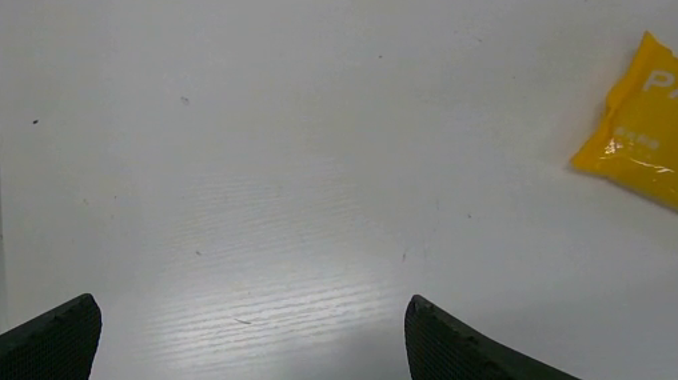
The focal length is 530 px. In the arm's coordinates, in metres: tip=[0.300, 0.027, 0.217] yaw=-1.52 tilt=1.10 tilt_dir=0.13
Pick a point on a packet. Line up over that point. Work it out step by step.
Packet: pixel (641, 148)
Spot straight below the gripper: (307, 334)
Gap right in the picture ≈ 0.205 m
Gap up in the picture ≈ 0.109 m
Picture right, in the arm's axes = (cos(yaw), sin(yaw)) = (cos(-1.52), sin(-1.52)) = (0.051, -0.999)
Picture up, in the arm's axes = (-sin(yaw), cos(yaw)) = (0.999, 0.051)
Move = gap right × picture right + gap up × picture up = 0.205 × (0.051, -0.999) + 0.109 × (0.999, 0.051) = (0.119, -0.199) m
Goal = tip + move = (0.300, 0.027) + (0.119, -0.199) = (0.419, -0.172) m
Distance to move = √(0.119² + (-0.199)²) = 0.232 m
Lined up to begin with (within 0.02 m)? 0.232 ≥ 0.02, so no
